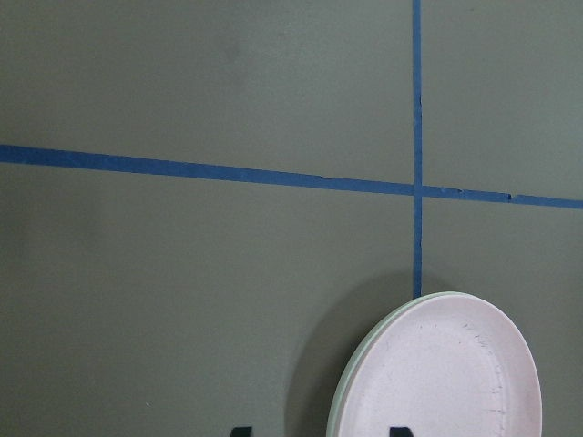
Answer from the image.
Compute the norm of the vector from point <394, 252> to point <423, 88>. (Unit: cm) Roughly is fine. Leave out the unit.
15
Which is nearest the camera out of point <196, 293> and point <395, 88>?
point <196, 293>
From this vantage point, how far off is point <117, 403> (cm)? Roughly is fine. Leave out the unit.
26
